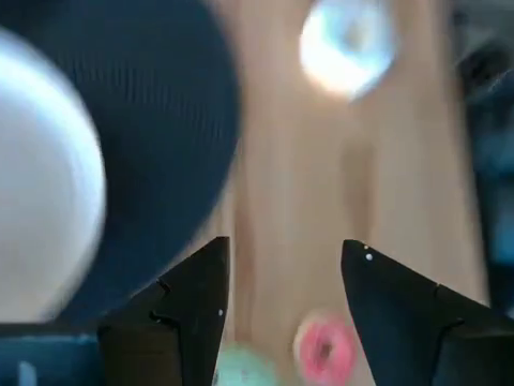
Query: If the tiny green donut near (243, 369) were nudged slightly to the right from the camera's view, would the tiny green donut near (243, 369) and the tiny pink donut near (324, 350) end up closer together or further apart?
Result: closer together
Query: If the photo were cut vertically halfway between the tiny pink donut near (324, 350) and the tiny green donut near (243, 369), would the tiny pink donut near (324, 350) be on the left or right piece?
Result: right
